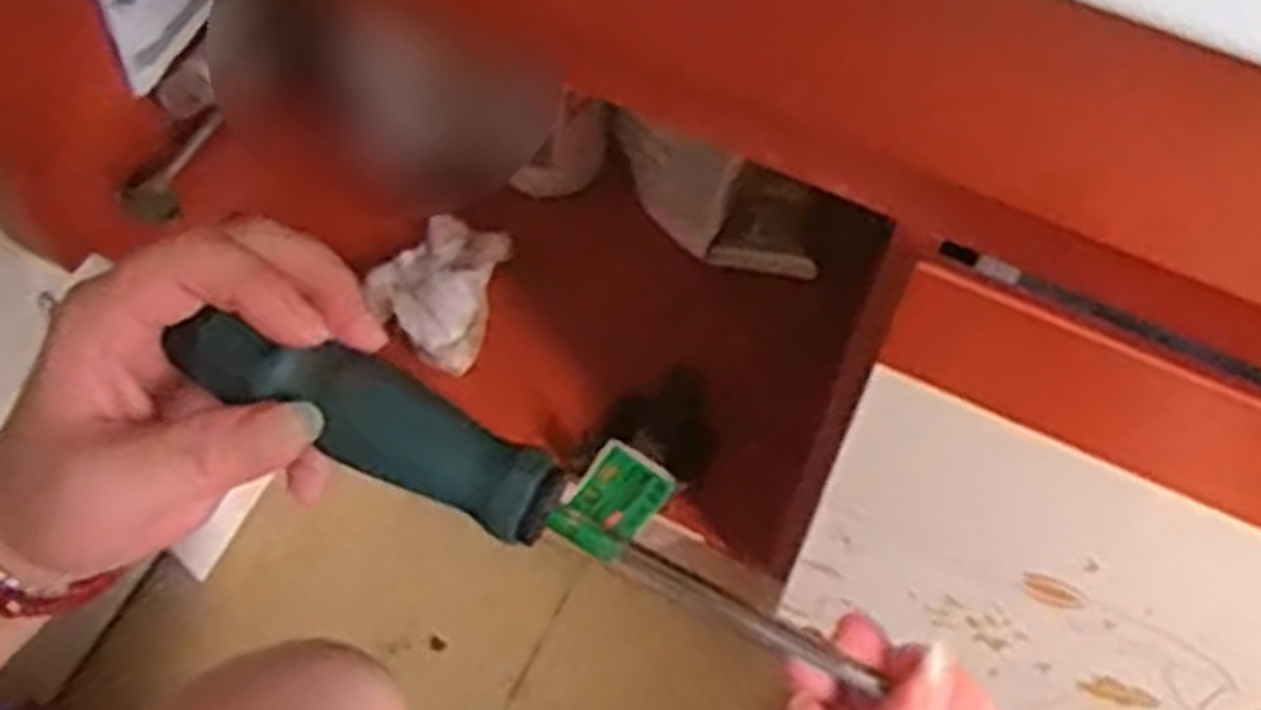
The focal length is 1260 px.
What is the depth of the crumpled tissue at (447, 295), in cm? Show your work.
Endpoints: (463, 222), (420, 359)
Actual size ≈ 7.2 cm
Apparent size = √((463 - 420)² + (359 - 222)²) = 144 px
Depth = focal length × actual size / apparent size = 1260 × 7.2 / 144 = 63.0 cm
